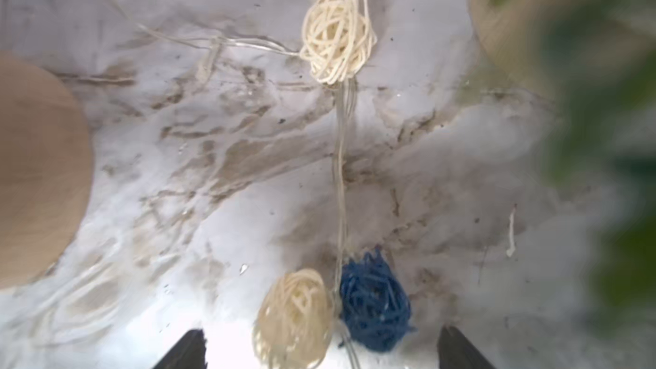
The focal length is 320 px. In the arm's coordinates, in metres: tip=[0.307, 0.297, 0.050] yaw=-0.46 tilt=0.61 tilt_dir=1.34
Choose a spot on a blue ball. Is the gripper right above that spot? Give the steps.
Blue ball: pixel (373, 306)
Where the gripper would land: (332, 323)
Gap right in the image ~ 0.014 m
Gap up in the image ~ 0.006 m
Image right, in the arm's axes = (cos(yaw), sin(yaw)) = (cos(-0.46), sin(-0.46)) = (0.896, -0.444)
Image up, in the arm's axes = (-sin(yaw), cos(yaw)) = (0.444, 0.896)
Move = gap right * image right + gap up * image up = 0.014 * (0.896, -0.444) + 0.006 * (0.444, 0.896) = (0.015, -0.001) m
New position = tip + move = (0.307, 0.297) + (0.015, -0.001) = (0.322, 0.296) m
Length of the move = sqrt(0.015**2 + (-0.001)**2) = 0.015 m
Lined up (within 0.02 m)? 0.015 < 0.02, so yes
